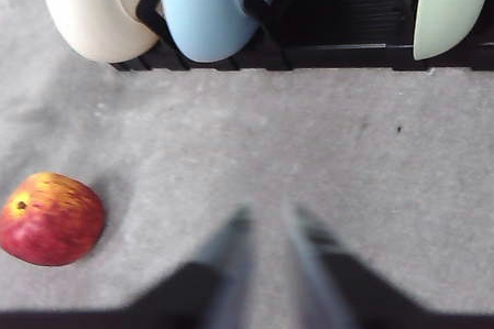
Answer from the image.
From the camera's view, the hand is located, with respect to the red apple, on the right.
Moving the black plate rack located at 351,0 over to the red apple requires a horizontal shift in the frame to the left.
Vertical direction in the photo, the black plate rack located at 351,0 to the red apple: down.
